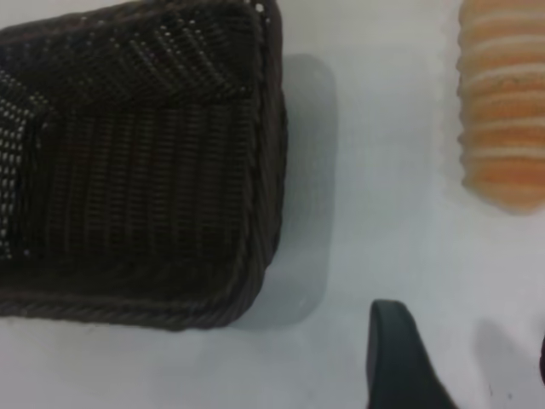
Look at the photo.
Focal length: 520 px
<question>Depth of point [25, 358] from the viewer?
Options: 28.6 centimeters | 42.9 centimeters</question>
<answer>42.9 centimeters</answer>
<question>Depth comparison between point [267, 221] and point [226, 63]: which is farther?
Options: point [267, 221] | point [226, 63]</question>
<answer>point [226, 63]</answer>
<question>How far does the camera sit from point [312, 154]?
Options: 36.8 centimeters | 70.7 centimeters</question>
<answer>36.8 centimeters</answer>
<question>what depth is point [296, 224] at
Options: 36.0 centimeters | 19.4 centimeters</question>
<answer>36.0 centimeters</answer>
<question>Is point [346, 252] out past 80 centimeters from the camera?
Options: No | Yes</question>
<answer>No</answer>
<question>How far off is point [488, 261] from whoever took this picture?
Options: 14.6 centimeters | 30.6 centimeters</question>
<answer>30.6 centimeters</answer>
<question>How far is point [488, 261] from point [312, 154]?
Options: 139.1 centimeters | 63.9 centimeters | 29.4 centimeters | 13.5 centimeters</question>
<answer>13.5 centimeters</answer>
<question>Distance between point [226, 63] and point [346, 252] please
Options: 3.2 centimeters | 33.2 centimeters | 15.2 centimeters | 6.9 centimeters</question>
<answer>15.2 centimeters</answer>
